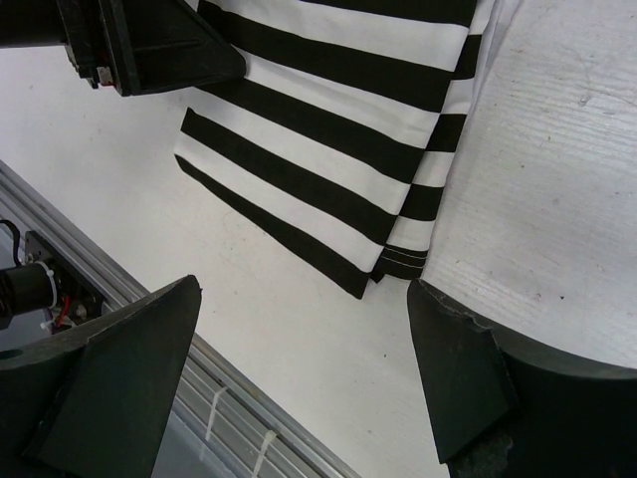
- Along the approach direction, how far is the striped cloth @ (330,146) past the fingertips in cm? Answer in JSON.
- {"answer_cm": 12.2}
- Left of the end effector or right of it, where's the striped cloth? Answer in JSON.
- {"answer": "right"}
